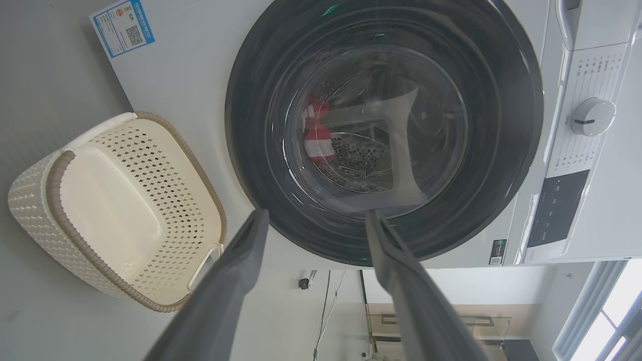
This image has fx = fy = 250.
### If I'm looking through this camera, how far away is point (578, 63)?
24.8 cm.

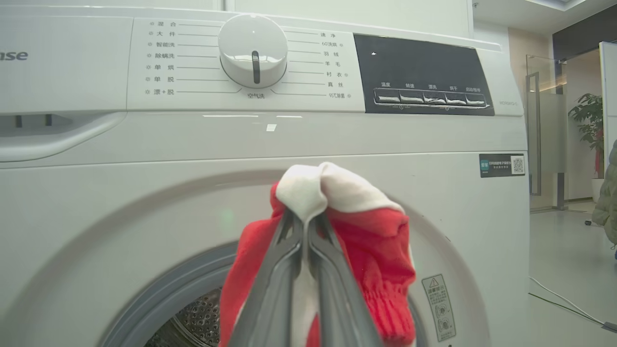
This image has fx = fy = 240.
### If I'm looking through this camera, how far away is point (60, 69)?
15.2 cm.

